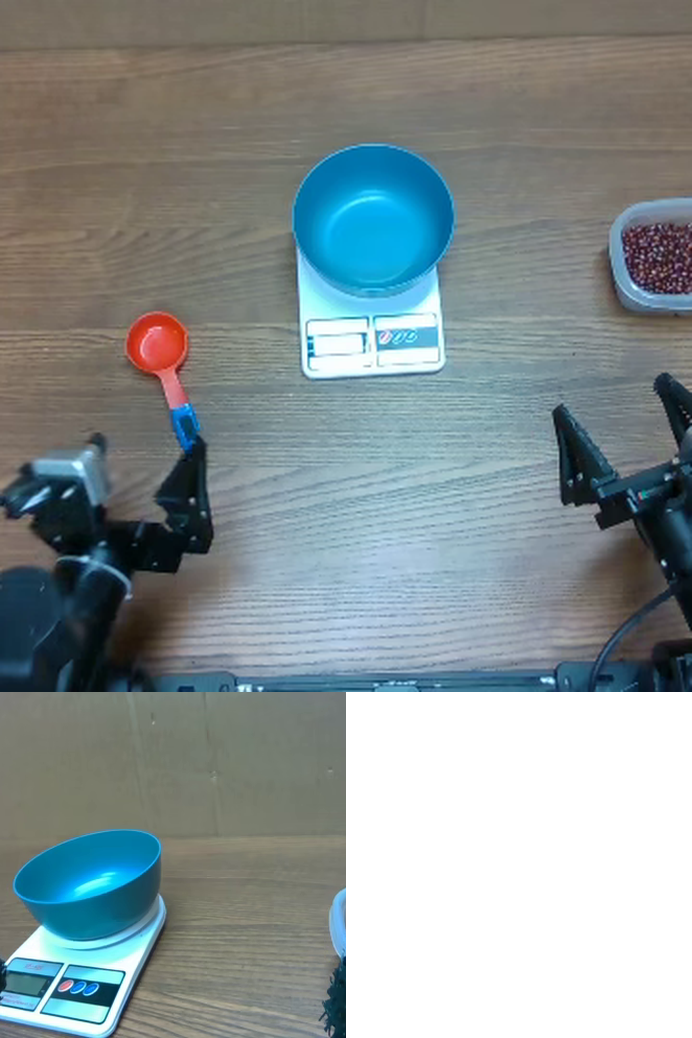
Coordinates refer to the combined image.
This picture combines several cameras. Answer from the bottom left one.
| the white scale seen at (64,986) depth along approach from the gripper tips (inches) | 6.8 |
| the white scale seen at (64,986) horizontal side vs hand | left |
| left or right from the gripper to the blue bowl seen at (88,883) | left |
| approach-axis distance from the gripper tips to the blue bowl seen at (88,883) (inches) | 12.8 |
